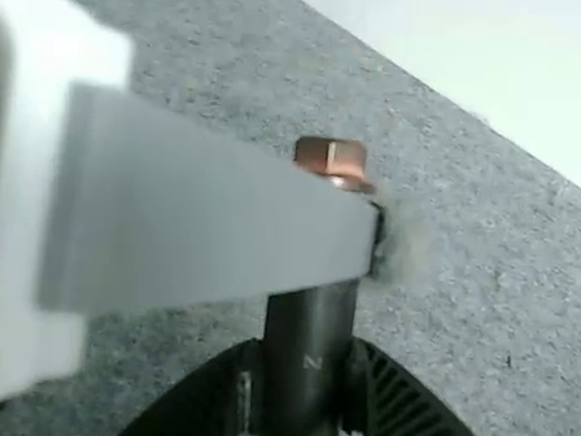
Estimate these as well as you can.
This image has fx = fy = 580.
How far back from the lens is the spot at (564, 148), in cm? 43.5 cm from the camera.
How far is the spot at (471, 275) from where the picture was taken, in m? Roughly 0.318 m.
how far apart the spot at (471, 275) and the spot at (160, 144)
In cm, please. Just about 28.1 cm.
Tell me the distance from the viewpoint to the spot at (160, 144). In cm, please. The spot at (160, 144) sits about 6.4 cm away.
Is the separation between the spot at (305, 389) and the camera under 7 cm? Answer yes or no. no
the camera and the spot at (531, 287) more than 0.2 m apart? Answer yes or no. yes
